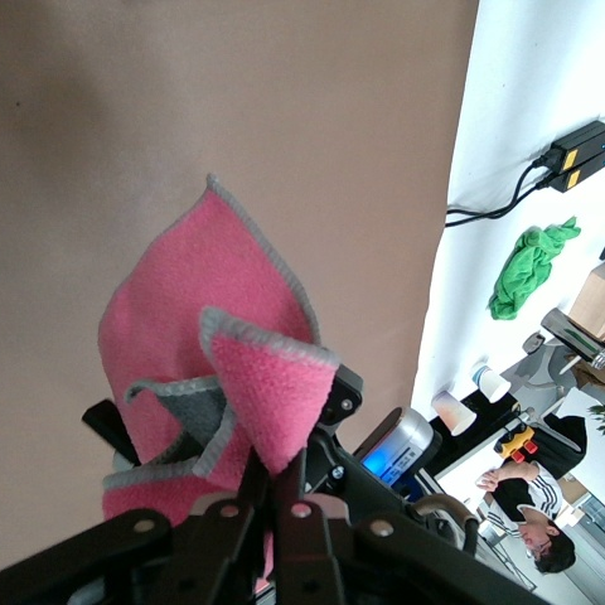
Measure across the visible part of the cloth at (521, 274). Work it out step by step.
Physical span ≈ 21.1 cm
Opposite edges: (492, 317), (555, 226)
Span in the image = sqrt((555 - 492)^2 + (317 - 226)^2) = 111 px
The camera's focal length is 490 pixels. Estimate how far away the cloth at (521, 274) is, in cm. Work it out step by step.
Depth = focal length * physical span / span in the image = 490 * 21.1 / 111 = 93.1 cm
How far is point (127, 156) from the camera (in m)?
0.39
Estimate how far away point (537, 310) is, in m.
1.17
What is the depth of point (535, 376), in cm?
138.3
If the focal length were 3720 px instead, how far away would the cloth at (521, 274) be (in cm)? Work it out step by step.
Depth = focal length * physical span / span in the image = 3720 * 21.1 / 111 = 707.1 cm
